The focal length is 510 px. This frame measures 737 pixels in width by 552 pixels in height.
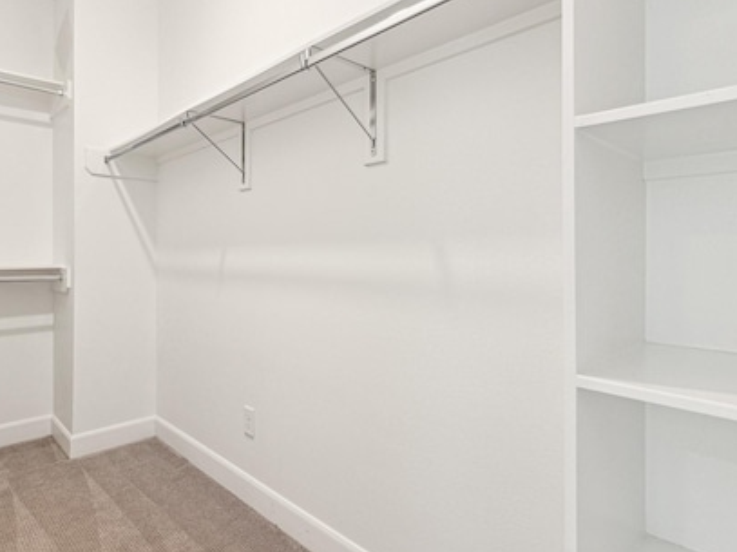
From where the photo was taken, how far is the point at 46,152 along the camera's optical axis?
9.34 ft

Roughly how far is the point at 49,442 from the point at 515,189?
2876 mm

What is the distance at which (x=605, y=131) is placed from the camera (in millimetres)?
802

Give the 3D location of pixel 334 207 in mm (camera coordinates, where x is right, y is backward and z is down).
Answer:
(-121, -1737, -237)

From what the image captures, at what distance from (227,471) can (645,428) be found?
71.6 inches

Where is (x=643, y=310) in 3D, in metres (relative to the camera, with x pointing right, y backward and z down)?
(0.53, -1.02, 0.06)

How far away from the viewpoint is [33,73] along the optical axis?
281 cm

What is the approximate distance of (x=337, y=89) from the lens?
5.47 feet

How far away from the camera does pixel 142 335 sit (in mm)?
2832

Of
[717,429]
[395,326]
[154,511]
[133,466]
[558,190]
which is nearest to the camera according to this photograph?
[717,429]

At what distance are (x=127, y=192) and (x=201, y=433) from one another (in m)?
1.36

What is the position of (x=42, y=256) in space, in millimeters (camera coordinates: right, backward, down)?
(-1878, -2847, -118)

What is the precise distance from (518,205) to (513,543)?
0.84m

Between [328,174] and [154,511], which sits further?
[154,511]

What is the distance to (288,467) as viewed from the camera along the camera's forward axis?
1.96 metres

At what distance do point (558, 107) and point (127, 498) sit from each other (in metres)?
2.24

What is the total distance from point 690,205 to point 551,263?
0.31 m

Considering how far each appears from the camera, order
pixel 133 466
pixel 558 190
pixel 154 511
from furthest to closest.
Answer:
pixel 133 466, pixel 154 511, pixel 558 190

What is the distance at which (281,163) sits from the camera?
195 centimetres

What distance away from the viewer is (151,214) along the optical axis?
112 inches

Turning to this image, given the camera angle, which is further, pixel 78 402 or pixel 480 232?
pixel 78 402

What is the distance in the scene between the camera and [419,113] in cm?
146

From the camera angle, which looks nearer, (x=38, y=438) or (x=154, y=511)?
(x=154, y=511)
